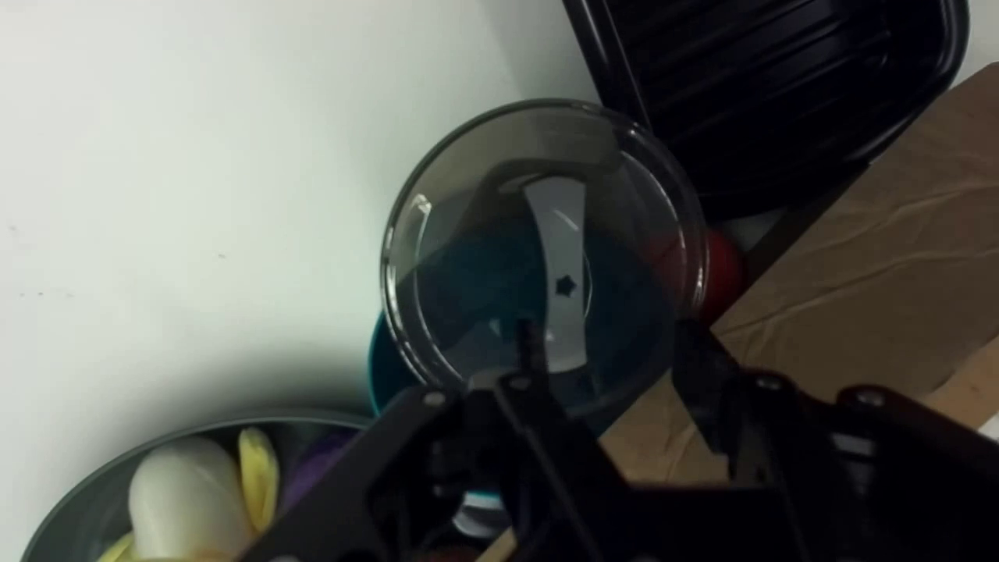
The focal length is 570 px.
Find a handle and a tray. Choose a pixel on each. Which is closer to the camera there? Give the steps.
Handle: pixel (563, 273), depth ≈ 17.9 cm
Tray: pixel (769, 94), depth ≈ 26.3 cm
Comparison: 17.9 < 26.3
Closer: handle
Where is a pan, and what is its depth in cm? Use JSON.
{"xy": [94, 499], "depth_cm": 25.7}
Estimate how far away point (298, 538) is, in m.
0.083
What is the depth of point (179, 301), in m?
0.262
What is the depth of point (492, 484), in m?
0.123
